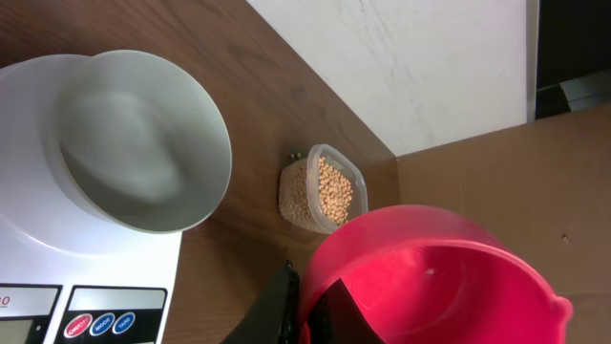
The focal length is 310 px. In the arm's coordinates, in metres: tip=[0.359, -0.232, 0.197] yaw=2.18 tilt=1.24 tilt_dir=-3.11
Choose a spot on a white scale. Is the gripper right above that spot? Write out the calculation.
White scale: pixel (88, 270)
Going straight down, the gripper lands at: (44, 299)
Offset right in the picture: about 0.018 m
Offset up in the picture: about 0.019 m
Picture right, in the arm's axes = (cos(yaw), sin(yaw)) = (cos(2.18), sin(2.18)) = (-0.572, 0.820)
Picture up, in the arm's axes = (-sin(yaw), cos(yaw)) = (-0.820, -0.572)
Move = offset right * picture right + offset up * picture up = 0.018 * (-0.572, 0.820) + 0.019 * (-0.820, -0.572) = (-0.026, 0.004) m
Goal = tip + move = (0.359, -0.232) + (-0.026, 0.004) = (0.333, -0.228) m
Length of the move = sqrt((-0.026)^2 + 0.004^2) = 0.026 m
Lined up (within 0.02 m)? 0.026 >= 0.02, so no
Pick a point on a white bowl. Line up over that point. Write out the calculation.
White bowl: pixel (145, 146)
Going straight down, the gripper lands at: (44, 299)
Offset right in the picture: about 0.021 m
Offset up in the picture: about 0.109 m
Picture right, in the arm's axes = (cos(yaw), sin(yaw)) = (cos(2.18), sin(2.18)) = (-0.572, 0.820)
Picture up, in the arm's axes = (-sin(yaw), cos(yaw)) = (-0.820, -0.572)
Move = offset right * picture right + offset up * picture up = 0.021 * (-0.572, 0.820) + 0.109 * (-0.820, -0.572) = (-0.101, -0.045) m
Goal = tip + move = (0.359, -0.232) + (-0.101, -0.045) = (0.258, -0.277) m
Length of the move = sqrt((-0.101)^2 + (-0.045)^2) = 0.111 m
Lined up to begin with (within 0.02 m)? 0.111 >= 0.02, so no
